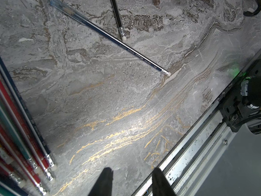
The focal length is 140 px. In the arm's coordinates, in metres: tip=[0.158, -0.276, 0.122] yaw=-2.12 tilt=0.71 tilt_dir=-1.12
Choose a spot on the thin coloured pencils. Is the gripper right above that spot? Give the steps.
Thin coloured pencils: pixel (3, 115)
Going straight down, the gripper lands at: (99, 144)
Offset right in the image ≈ -0.103 m
Offset up in the image ≈ 0.039 m
Image right, in the arm's axes = (cos(yaw), sin(yaw)) = (cos(-2.12), sin(-2.12)) = (-0.522, -0.853)
Image up, in the arm's axes = (-sin(yaw), cos(yaw)) = (0.853, -0.522)
Move = offset right × image right + offset up × image up = -0.103 × (-0.522, -0.853) + 0.039 × (0.853, -0.522) = (0.087, 0.068) m
Goal = tip + move = (0.158, -0.276) + (0.087, 0.068) = (0.245, -0.208) m
Length of the move = √(0.087² + 0.068²) = 0.110 m
Lined up (within 0.02 m)? 0.110 ≥ 0.02, so no
